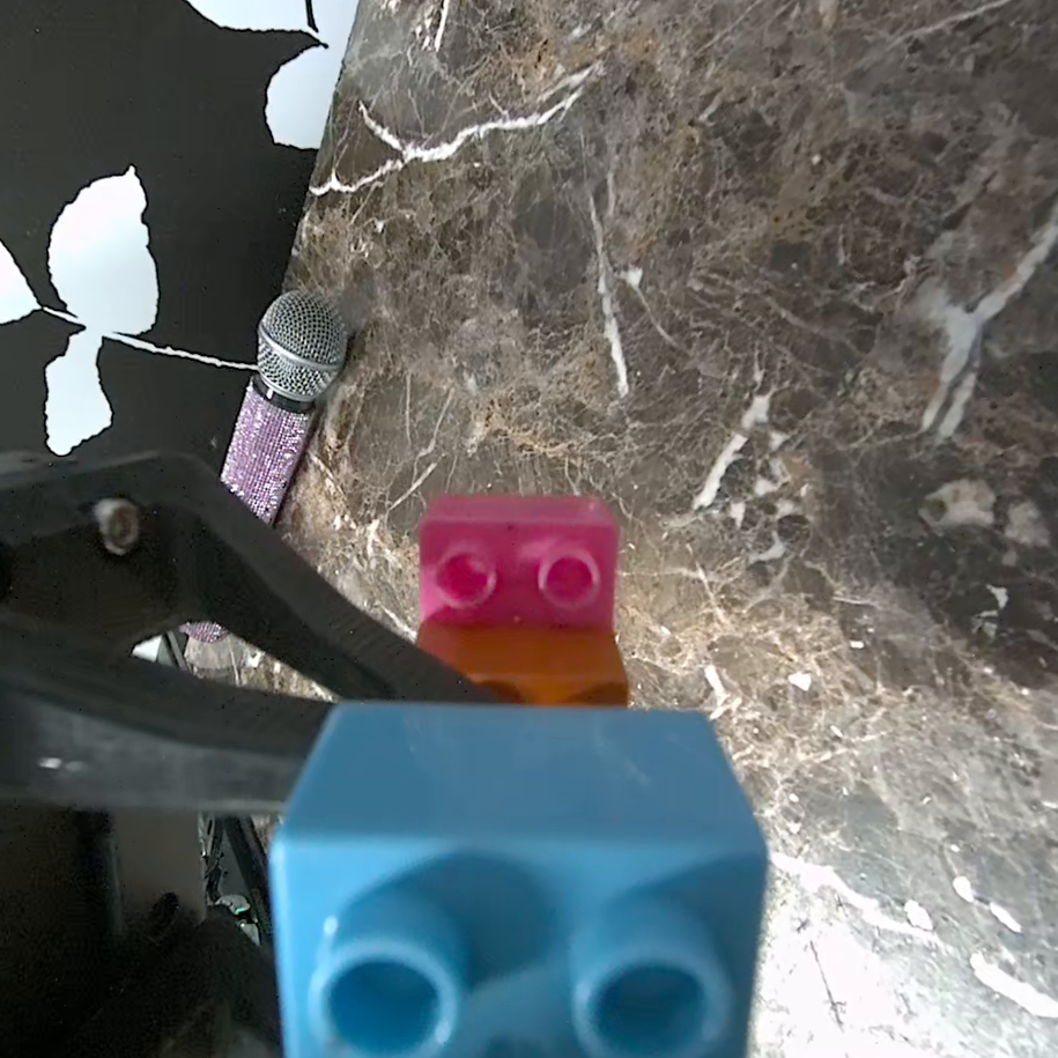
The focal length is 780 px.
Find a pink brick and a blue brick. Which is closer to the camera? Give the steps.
Pink brick: at (515, 559), depth ≈ 12.0 cm
Blue brick: at (515, 857), depth ≈ 5.0 cm
Comparison: 5.0 < 12.0
Answer: blue brick
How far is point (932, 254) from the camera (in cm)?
20.5
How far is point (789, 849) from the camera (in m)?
0.216
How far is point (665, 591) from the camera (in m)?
0.261
